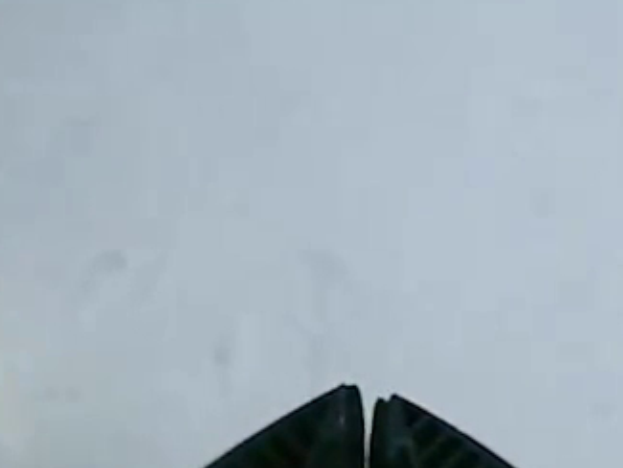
Q: Depth to pixel (257, 6), please.
A) 33 centimetres
B) 7 centimetres
C) 15 centimetres
A: A
Q: Estimate how far from the lens pixel (324, 104) is.
A) 50 centimetres
B) 83 centimetres
C) 31 centimetres
D) 136 centimetres
A: C
Q: distance from pixel (135, 68) to pixel (234, 100)?
A) 4 centimetres
B) 2 centimetres
A: A
Q: how far away is pixel (516, 93) from the camera in this shot
A) 44 centimetres
B) 14 centimetres
C) 21 centimetres
D) 30 centimetres
A: D
Q: At what distance from the camera does pixel (135, 68) appear?
A) 32 centimetres
B) 254 centimetres
C) 64 centimetres
D) 127 centimetres
A: A
Q: If I'm looking through this camera, how far away is pixel (600, 231)?
A) 115 centimetres
B) 235 centimetres
C) 56 centimetres
D) 27 centimetres
A: D
